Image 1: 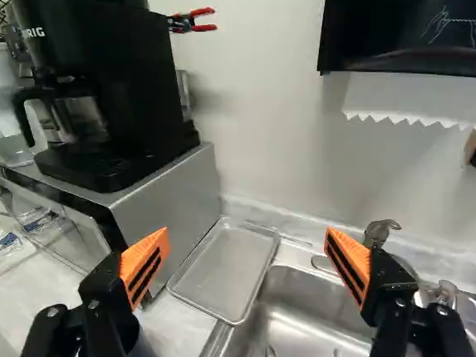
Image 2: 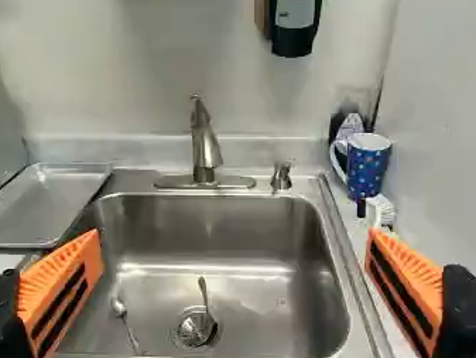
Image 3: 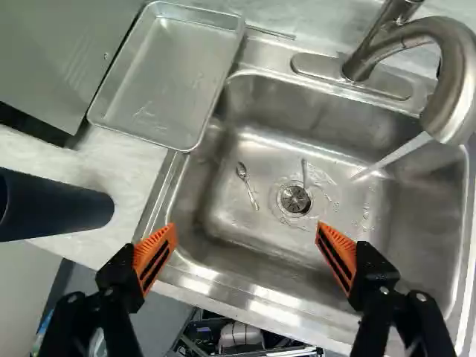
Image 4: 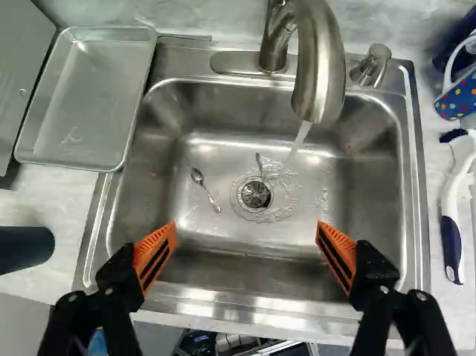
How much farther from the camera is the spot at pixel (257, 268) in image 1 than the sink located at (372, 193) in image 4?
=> 7.5 inches
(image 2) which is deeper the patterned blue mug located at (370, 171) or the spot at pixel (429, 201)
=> The patterned blue mug located at (370, 171)
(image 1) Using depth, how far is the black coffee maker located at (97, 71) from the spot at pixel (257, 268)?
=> About 23.2 inches
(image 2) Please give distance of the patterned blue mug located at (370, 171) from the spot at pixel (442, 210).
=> About 8.1 inches
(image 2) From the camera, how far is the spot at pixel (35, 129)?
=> About 36.1 inches
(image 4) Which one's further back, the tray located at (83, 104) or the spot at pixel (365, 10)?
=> The tray located at (83, 104)
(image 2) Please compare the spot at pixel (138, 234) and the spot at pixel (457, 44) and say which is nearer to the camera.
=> The spot at pixel (457, 44)
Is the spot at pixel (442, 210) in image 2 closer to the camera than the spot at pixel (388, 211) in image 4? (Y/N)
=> N
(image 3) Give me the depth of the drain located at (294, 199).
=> About 21.9 inches
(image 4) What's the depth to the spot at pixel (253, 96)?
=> About 15.7 inches
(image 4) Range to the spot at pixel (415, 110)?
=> About 13.8 inches
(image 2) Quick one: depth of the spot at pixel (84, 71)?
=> About 32.9 inches
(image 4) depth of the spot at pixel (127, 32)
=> About 15.0 inches
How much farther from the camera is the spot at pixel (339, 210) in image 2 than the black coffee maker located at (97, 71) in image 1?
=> 16.4 inches
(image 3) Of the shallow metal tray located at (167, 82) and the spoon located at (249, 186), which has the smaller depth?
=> The shallow metal tray
